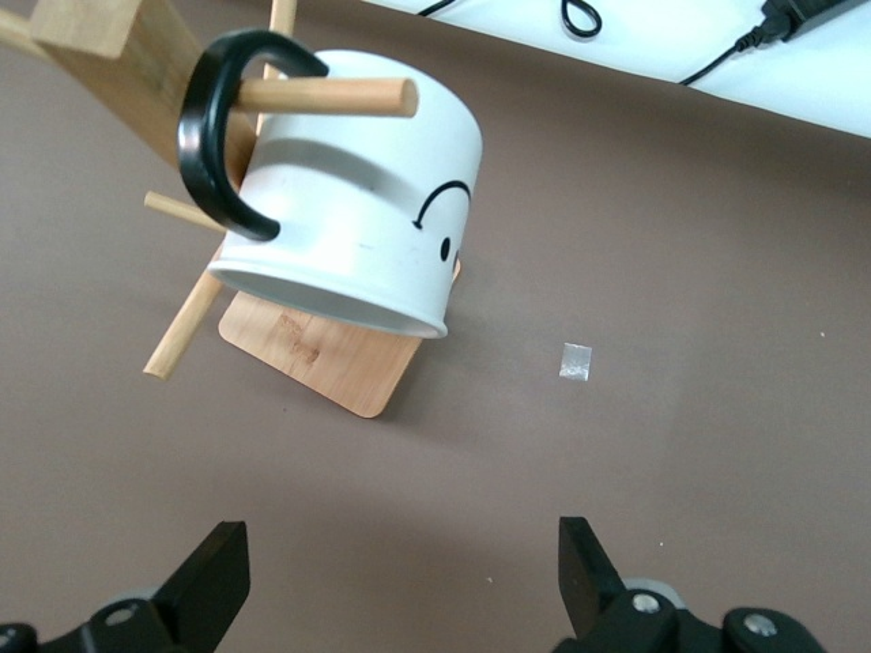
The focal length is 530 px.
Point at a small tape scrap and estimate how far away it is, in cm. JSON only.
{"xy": [576, 361], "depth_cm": 45.3}
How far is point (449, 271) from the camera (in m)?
0.204
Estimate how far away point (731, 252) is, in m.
0.468
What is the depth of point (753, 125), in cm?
48.8
